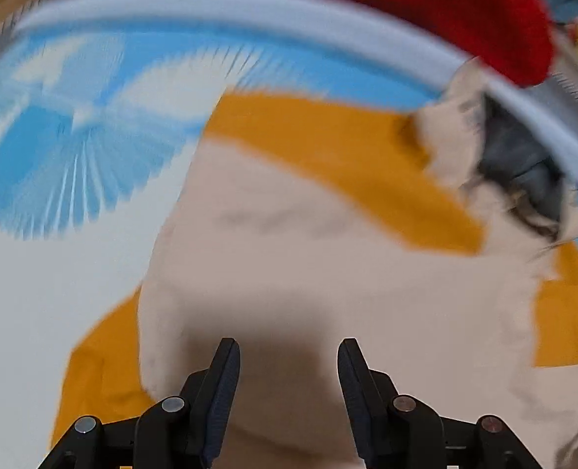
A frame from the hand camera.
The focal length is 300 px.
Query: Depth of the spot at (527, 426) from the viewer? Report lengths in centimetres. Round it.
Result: 18 centimetres.
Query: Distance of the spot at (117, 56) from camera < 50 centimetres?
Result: Yes.
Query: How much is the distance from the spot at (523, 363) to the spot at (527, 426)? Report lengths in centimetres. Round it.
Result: 7 centimetres.
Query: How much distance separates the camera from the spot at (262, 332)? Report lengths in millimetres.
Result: 177 millimetres.
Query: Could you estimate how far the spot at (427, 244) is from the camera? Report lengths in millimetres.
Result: 225 millimetres.
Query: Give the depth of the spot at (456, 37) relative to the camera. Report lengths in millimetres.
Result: 396 millimetres.
